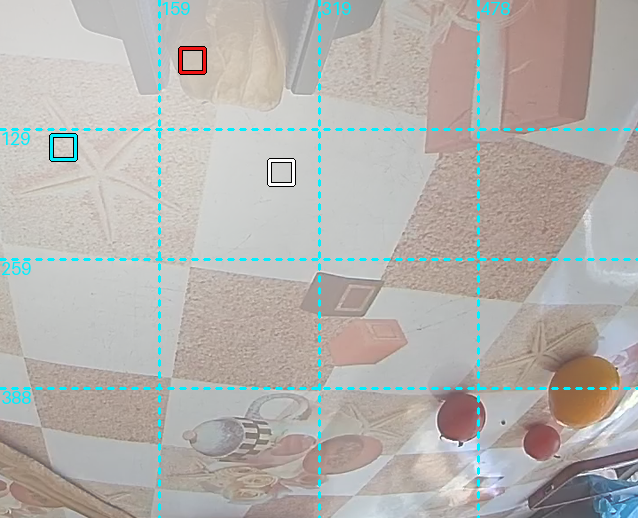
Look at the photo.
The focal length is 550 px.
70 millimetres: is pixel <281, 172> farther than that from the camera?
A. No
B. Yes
B. Yes
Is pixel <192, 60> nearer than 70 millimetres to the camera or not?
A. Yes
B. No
B. No
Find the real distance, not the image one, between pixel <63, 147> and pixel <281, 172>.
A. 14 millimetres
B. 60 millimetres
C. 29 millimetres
B. 60 millimetres
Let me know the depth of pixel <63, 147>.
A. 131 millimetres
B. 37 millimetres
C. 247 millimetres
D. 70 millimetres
A. 131 millimetres
